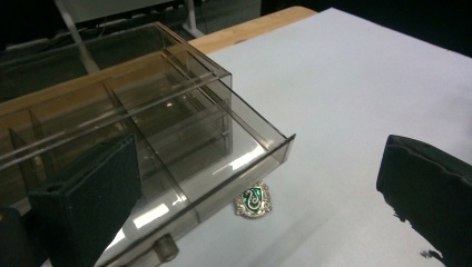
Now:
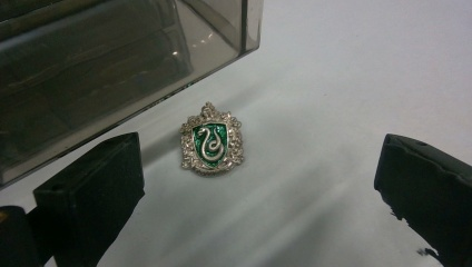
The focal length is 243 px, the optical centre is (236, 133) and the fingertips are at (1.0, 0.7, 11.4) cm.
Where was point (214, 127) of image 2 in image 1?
[254, 190]
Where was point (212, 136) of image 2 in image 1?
[253, 195]
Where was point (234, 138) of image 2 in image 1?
[265, 196]
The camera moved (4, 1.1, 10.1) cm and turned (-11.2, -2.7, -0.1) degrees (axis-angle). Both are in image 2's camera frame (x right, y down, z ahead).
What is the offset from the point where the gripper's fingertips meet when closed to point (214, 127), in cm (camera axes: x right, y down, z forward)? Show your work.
Match in image 1: (254, 190)
Lens distortion: small
Corrected for the turn = (254, 190) rotated by (11.2, 2.7, 0.1) degrees = (265, 142)
Parallax in x = 265 − 214 = 51 px
Pixels from centre = 265 − 236 = 29 px
Depth = (focal length × move right − pixels from centre × move ahead) / parallax = (243 × 4 − 29 × 10.1) / 51 = (972 − 292.9) / 51 = 679.1 / 51 = 13.3 cm
Right of the camera = (x − centre x) × depth / focal length = (214 − 236) × 13.3 / 243 = -1.2 cm
Down from the camera = (y − centre y) × depth / focal length = (127 − 133) × 13.3 / 243 = -0.3 cm
Offset = (right, down, depth) − fingertips = (-1.2, -0.3, 13.3) − (1.0, 0.7, 11.4) = (-2.2, -1.0, 1.9) cm
Between the fingers? no
